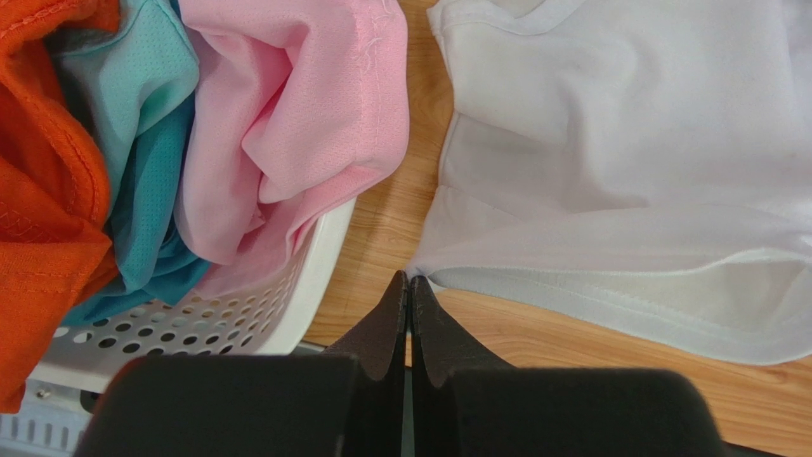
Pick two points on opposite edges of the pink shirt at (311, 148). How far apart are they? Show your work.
Physical size ≈ 8.5 cm
Edges: (188, 148), (405, 148)
Size in the image = 405 - 188 = 217 px
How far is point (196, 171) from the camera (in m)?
0.16
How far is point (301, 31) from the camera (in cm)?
11.5
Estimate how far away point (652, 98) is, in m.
0.22
